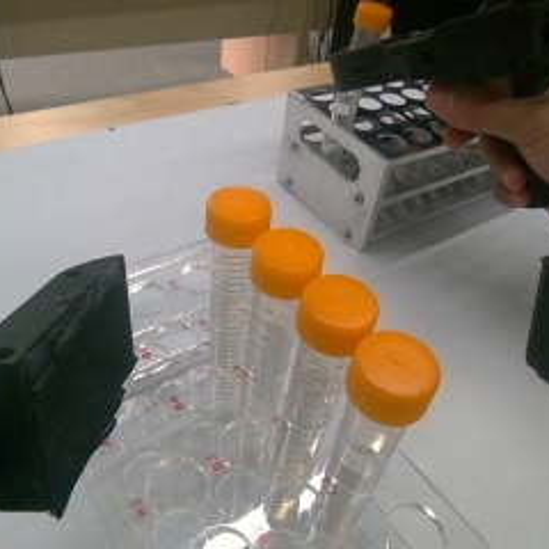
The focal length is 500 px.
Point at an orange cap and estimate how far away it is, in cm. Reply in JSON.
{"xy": [236, 207], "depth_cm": 15.5}
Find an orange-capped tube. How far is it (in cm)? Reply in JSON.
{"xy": [394, 367], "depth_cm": 11.5}
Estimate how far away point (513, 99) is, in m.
0.246
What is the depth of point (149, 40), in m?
1.554
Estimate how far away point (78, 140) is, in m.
0.409
